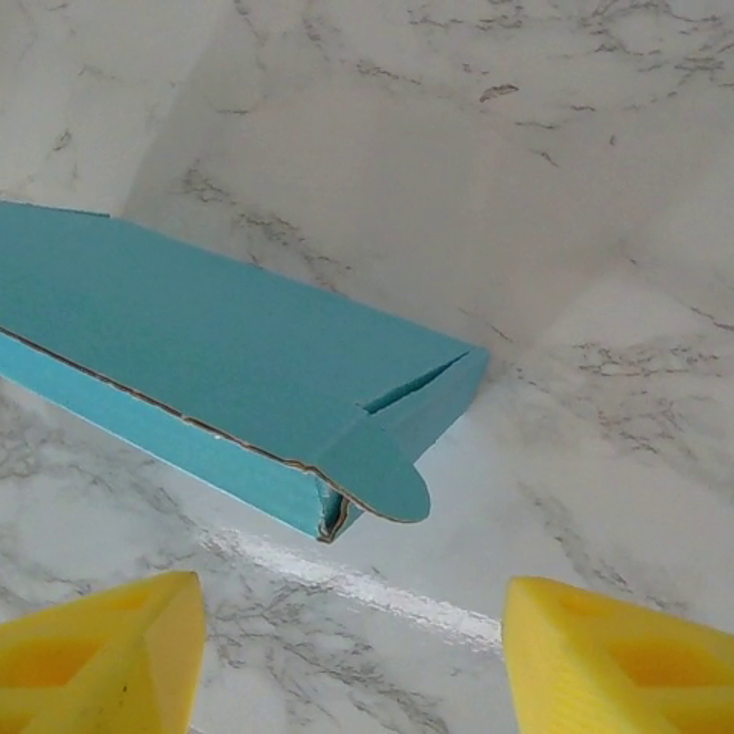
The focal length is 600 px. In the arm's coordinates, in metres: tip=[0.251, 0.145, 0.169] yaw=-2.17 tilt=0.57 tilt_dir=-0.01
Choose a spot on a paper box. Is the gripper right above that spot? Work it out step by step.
Paper box: pixel (294, 396)
Where the gripper would land: (488, 473)
Offset right in the picture ≈ -0.025 m
Offset up in the picture ≈ 0.031 m
Picture right, in the arm's axes = (cos(yaw), sin(yaw)) = (cos(-2.17), sin(-2.17)) = (-0.564, -0.826)
Picture up, in the arm's axes = (-sin(yaw), cos(yaw)) = (0.826, -0.564)
Move = offset right × picture right + offset up × picture up = -0.025 × (-0.564, -0.826) + 0.031 × (0.826, -0.564) = (0.040, 0.003) m
New position = tip + move = (0.251, 0.145) + (0.040, 0.003) = (0.291, 0.148) m
Distance to move = √(0.040² + 0.003²) = 0.040 m
Lined up (within 0.02 m)? 0.040 ≥ 0.02, so no
